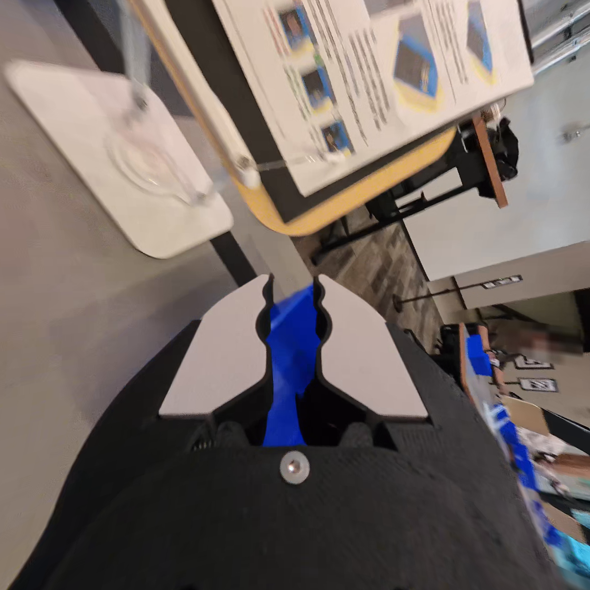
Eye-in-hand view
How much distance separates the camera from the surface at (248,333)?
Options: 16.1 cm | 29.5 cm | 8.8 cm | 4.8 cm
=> 8.8 cm
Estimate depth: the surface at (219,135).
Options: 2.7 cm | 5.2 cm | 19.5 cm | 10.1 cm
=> 19.5 cm
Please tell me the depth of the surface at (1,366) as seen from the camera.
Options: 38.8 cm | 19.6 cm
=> 19.6 cm
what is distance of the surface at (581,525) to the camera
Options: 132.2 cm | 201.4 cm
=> 201.4 cm
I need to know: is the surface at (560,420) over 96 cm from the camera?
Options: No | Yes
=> Yes
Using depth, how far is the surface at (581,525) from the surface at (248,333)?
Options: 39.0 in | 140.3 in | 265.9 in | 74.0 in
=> 140.3 in
